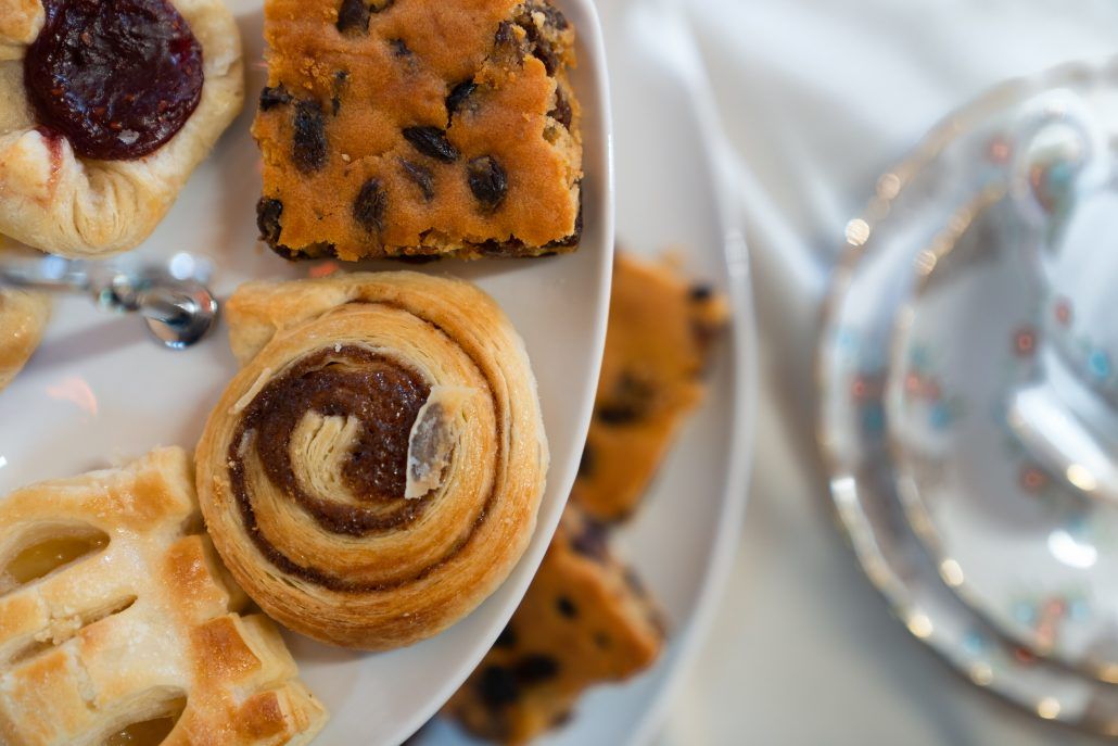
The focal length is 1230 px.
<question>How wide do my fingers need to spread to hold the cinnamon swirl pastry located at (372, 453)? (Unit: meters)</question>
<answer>Approximately 0.066m.</answer>
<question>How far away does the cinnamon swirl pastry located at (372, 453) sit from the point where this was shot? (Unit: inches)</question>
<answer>Approximately 9.2in.</answer>
